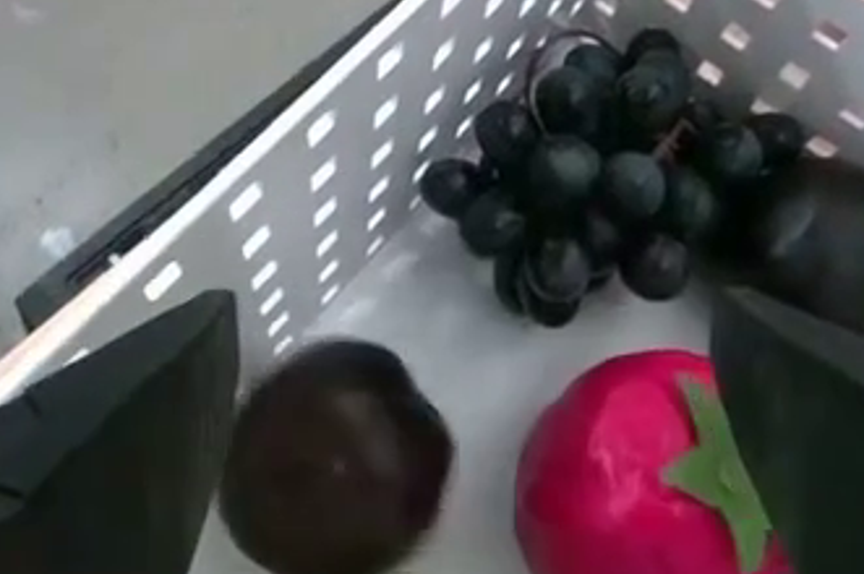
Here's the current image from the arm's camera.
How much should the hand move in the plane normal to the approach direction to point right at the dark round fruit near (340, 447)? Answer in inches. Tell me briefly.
You'd move 1.0 in left and 2.6 in down.
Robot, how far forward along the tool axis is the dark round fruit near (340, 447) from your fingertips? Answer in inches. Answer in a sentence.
The dark round fruit near (340, 447) lies ahead of the gripper tips, along the gripper axis, by 2.4 in.
